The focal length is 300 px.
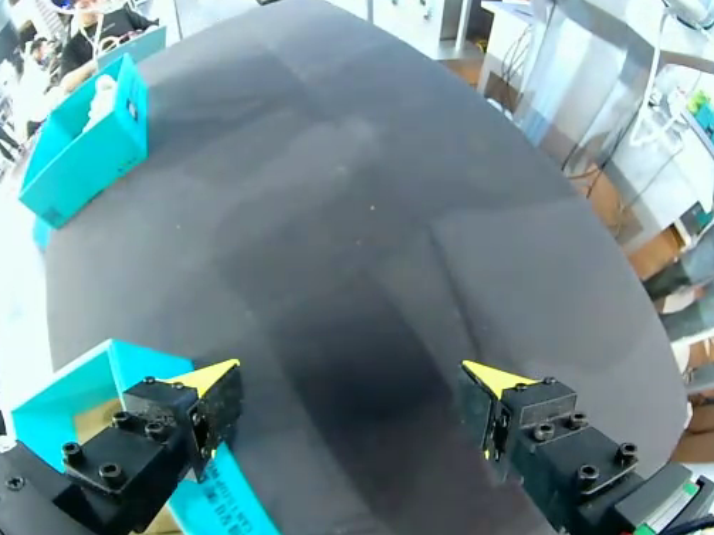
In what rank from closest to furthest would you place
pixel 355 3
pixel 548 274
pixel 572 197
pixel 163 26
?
pixel 548 274 → pixel 572 197 → pixel 163 26 → pixel 355 3

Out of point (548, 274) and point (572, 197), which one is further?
point (572, 197)

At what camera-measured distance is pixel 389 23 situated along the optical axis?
1.94 meters

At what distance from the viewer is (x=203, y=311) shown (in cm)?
34.8

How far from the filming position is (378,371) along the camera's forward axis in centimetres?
32.0

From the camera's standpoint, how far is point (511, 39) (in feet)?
2.74

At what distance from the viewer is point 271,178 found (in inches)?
16.60

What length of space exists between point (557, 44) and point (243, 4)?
134.80 inches

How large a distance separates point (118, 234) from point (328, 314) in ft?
1.30

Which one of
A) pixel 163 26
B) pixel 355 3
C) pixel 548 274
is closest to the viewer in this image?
pixel 548 274

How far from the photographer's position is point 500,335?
0.33 meters

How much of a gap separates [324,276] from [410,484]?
0.27 m

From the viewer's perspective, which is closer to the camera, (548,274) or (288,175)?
(548,274)

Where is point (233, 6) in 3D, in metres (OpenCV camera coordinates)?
(-1.369, -2.888, 2.171)

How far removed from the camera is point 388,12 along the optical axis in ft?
6.78

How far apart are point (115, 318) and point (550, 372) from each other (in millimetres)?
611

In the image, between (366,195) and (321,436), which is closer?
(321,436)

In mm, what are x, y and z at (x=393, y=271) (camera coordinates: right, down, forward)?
(45, 5, 363)

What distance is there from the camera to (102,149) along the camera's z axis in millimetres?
373

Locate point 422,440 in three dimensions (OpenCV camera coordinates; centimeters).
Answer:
(7.3, 19.3, 28.8)

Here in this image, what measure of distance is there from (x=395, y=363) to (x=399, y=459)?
0.11m

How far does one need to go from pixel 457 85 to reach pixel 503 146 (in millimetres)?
180

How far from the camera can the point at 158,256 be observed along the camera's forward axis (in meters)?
0.38
